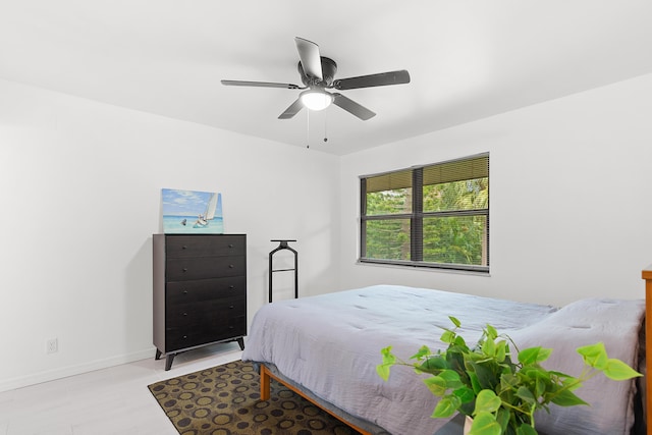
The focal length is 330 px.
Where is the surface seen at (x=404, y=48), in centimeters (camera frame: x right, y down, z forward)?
(53, -112, 221)

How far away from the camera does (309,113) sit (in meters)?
3.42

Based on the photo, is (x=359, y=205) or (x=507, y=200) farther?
(x=359, y=205)

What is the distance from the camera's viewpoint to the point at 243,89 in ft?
9.36

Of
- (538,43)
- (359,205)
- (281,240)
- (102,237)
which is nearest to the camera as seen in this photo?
(538,43)

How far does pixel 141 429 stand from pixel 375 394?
1.60 metres

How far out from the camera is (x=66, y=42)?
84.8 inches

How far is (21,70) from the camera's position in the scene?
2.56m

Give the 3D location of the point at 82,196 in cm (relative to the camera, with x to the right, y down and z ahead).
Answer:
(-226, -20, 308)

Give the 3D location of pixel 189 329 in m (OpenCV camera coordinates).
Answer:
(-1.30, 1.07, 3.19)

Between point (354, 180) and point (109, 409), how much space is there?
3.85 meters

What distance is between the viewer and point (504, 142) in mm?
3389

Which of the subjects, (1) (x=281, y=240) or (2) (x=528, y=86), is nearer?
(2) (x=528, y=86)

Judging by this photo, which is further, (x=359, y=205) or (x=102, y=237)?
(x=359, y=205)

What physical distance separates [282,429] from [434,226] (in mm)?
2901

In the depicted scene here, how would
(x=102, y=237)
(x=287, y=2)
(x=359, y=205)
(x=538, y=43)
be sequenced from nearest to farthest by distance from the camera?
(x=287, y=2) → (x=538, y=43) → (x=102, y=237) → (x=359, y=205)

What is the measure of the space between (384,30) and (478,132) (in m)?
2.07

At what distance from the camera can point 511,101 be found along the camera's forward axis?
3098 mm

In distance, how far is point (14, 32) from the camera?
6.75 ft

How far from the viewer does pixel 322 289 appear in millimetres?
4949

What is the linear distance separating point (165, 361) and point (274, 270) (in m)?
1.59

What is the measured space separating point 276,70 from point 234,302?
91.3 inches

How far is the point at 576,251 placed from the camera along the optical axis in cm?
291
